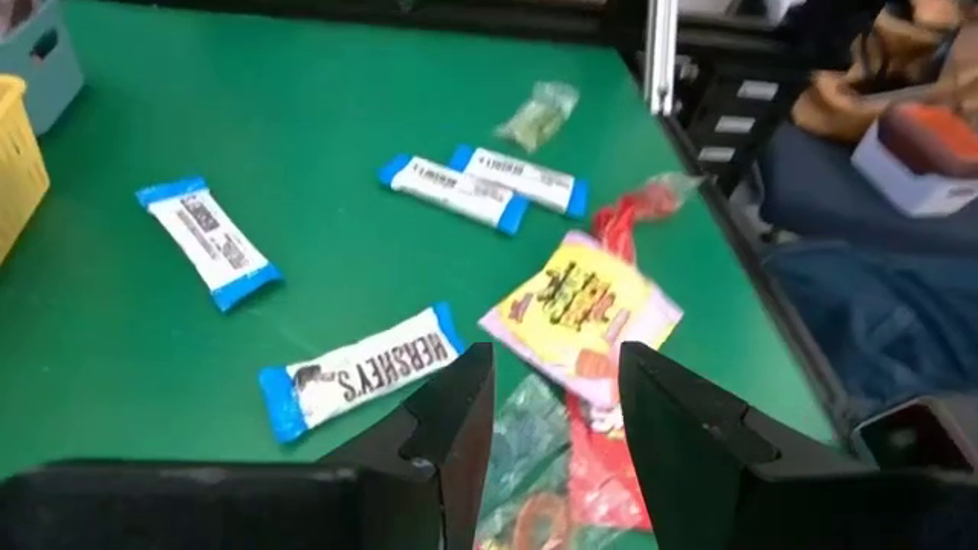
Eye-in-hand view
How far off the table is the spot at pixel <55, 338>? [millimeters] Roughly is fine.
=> 0
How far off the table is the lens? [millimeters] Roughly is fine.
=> 214
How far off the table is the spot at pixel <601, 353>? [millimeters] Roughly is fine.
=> 17
